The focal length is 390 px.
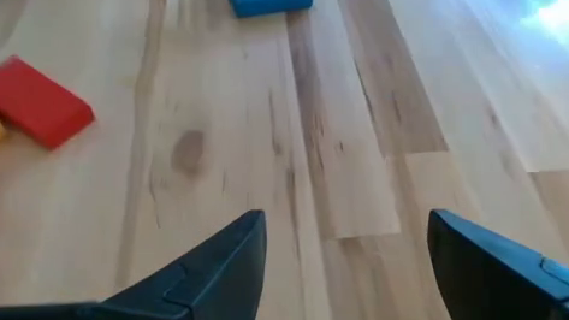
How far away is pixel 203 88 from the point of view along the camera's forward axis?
0.251 metres

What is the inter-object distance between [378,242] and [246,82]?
131 mm

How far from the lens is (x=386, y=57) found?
10.92 inches

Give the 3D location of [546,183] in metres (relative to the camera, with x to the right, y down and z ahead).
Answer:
(0.156, 0.014, 0.221)

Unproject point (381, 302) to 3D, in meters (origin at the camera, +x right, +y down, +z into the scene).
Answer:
(0.045, 0.066, 0.179)

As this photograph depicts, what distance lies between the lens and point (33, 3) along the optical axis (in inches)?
11.41

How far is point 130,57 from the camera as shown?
0.264 metres

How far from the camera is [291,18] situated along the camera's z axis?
29.7cm

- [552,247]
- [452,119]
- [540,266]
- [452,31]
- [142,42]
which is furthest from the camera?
[452,31]

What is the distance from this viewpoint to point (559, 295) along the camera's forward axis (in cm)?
5.7

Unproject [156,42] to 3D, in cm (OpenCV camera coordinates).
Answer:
(-8.6, -7.9, 27.3)

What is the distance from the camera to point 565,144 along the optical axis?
23.9 centimetres

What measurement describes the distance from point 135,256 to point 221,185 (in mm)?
53

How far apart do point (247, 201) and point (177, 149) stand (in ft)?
0.167

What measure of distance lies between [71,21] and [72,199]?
14.5cm

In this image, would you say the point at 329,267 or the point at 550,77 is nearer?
the point at 329,267

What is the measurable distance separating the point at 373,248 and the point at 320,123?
0.083 metres

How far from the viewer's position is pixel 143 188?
208 mm

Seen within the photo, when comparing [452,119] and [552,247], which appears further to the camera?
[452,119]

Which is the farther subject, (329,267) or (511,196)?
(511,196)

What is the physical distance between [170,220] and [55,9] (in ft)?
0.634

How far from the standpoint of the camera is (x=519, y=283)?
0.207 ft

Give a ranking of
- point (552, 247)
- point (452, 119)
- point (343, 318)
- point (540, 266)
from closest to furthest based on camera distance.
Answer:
point (540, 266)
point (343, 318)
point (552, 247)
point (452, 119)
